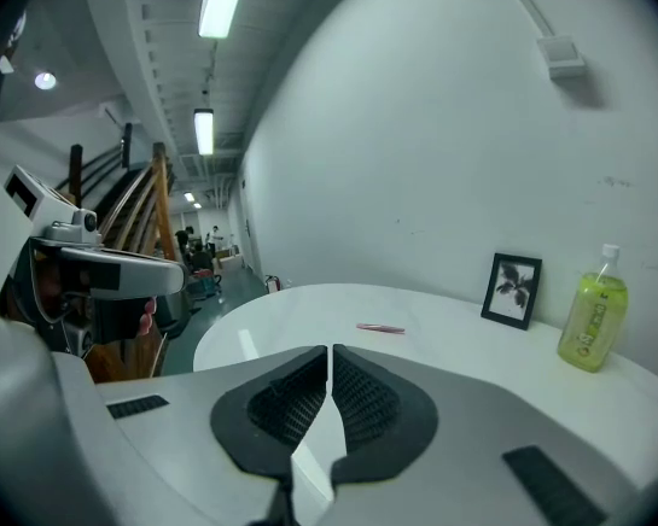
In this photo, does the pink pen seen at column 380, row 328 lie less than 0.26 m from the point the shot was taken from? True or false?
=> false
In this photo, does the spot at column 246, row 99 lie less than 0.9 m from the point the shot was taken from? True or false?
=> false
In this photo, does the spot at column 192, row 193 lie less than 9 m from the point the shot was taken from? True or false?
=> true
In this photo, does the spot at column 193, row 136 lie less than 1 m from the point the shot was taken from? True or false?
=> false
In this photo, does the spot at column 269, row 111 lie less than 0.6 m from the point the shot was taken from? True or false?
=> false
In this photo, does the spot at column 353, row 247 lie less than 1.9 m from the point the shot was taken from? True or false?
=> true
